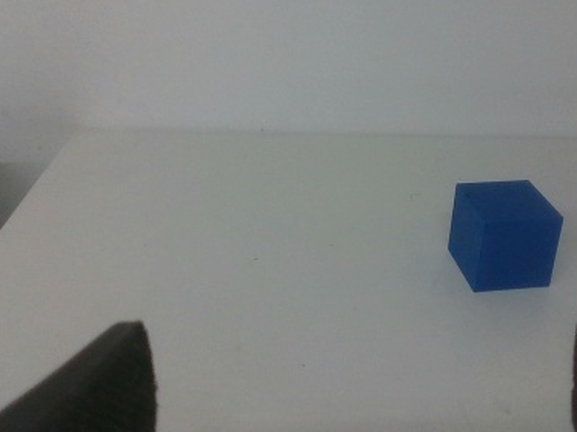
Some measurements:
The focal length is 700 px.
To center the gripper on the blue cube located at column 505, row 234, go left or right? Right.
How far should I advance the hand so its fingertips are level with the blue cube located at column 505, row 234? 28.4 cm.
